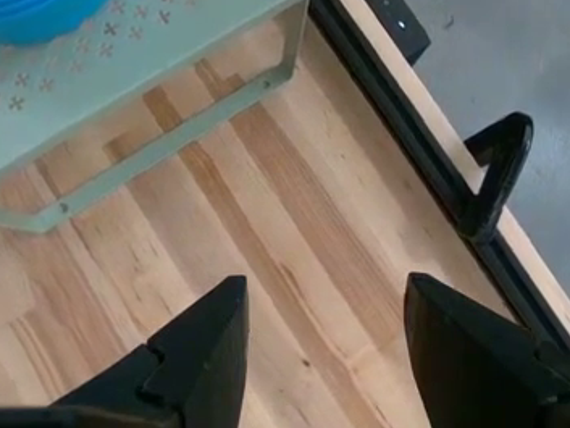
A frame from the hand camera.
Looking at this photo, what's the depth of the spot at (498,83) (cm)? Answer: The depth is 130.0 centimeters.
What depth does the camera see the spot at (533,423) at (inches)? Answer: The camera is 2.4 inches from the spot at (533,423).
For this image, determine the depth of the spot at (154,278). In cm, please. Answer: Looks like 37.2 centimeters.
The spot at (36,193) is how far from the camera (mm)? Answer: Maybe 372 millimeters.
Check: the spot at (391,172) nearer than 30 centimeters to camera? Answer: No
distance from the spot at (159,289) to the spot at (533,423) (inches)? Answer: About 13.1 inches, straight-line.
